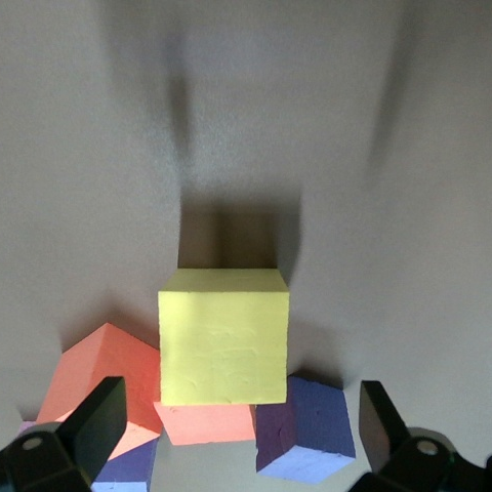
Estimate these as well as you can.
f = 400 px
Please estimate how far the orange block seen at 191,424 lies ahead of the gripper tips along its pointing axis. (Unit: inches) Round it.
Approximately 4 inches.
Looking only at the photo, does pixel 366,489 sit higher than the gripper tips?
No.
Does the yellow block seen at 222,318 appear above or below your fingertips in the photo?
In the photo, the yellow block seen at 222,318 is above the fingertips.
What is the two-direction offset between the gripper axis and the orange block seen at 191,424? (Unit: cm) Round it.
Shift 4 centimetres to the left and 6 centimetres down.
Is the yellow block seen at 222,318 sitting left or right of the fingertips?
I'm going with left.
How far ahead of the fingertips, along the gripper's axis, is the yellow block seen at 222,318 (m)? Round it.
The yellow block seen at 222,318 is 0.03 metres ahead.
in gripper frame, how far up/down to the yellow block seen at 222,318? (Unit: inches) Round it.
The gripper's vertical error to the yellow block seen at 222,318, expressed in its own frame, is 1 inch up.
